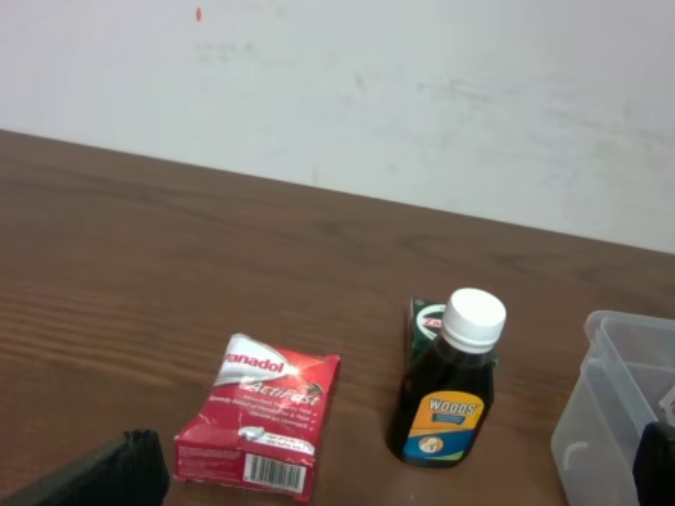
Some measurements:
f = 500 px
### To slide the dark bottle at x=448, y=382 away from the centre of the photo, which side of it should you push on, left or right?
Left.

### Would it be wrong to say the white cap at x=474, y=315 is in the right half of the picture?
No.

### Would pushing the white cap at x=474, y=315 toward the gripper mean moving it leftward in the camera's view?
Yes.

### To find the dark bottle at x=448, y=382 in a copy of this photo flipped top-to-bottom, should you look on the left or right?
Right.

